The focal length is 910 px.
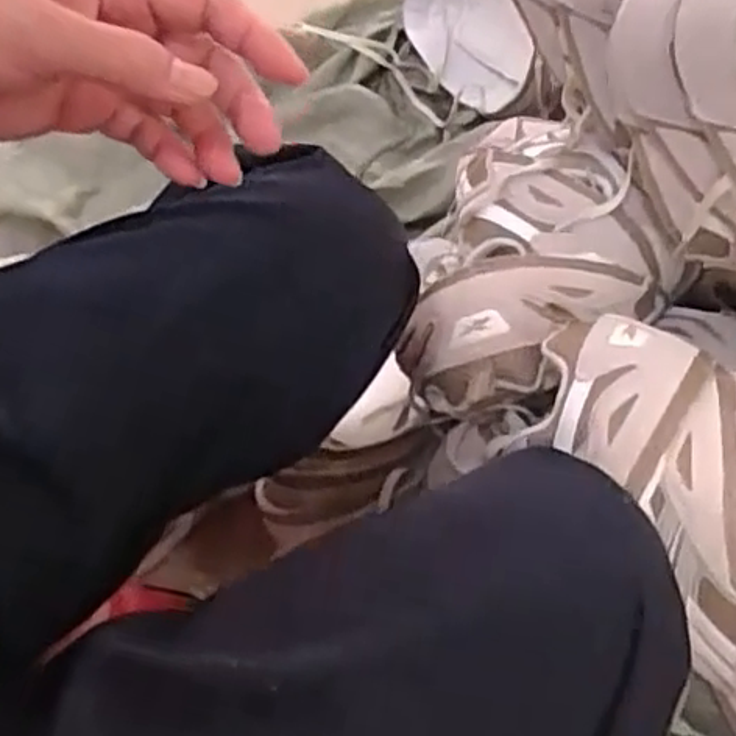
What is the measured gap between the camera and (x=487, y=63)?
905 millimetres

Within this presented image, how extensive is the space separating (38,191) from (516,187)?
507 millimetres

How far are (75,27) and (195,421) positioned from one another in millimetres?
184

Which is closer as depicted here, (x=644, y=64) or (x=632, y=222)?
(x=644, y=64)

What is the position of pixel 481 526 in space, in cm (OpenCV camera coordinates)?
(4.4, 5.7, 35.2)

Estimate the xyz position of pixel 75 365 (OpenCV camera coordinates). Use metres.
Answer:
(-0.123, -0.005, 0.419)

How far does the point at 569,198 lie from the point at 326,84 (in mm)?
471

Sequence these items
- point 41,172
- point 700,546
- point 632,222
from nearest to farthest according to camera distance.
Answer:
point 700,546, point 632,222, point 41,172

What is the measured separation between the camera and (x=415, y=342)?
56.5 centimetres

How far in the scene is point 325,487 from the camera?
0.664 m

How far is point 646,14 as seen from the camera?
483mm

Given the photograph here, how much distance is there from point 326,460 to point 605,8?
1.171 feet

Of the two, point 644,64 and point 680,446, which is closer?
point 680,446

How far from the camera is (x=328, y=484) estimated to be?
663 mm

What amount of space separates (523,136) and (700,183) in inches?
7.81

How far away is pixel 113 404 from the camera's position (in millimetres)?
420

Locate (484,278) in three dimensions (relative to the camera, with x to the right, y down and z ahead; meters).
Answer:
(0.071, -0.055, 0.541)

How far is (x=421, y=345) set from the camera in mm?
560

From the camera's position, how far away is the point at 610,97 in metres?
0.528

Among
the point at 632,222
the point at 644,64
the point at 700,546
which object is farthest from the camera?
the point at 632,222

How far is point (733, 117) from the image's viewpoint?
46.8cm

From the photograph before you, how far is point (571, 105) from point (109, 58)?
1.224 feet
